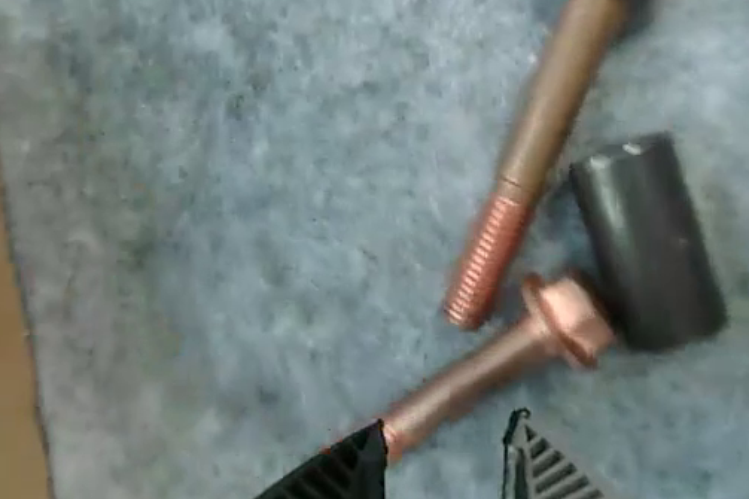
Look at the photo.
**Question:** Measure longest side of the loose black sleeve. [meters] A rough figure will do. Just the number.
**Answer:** 0.04

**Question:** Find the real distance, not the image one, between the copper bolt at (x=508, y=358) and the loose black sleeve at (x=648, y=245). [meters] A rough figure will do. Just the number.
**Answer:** 0.03

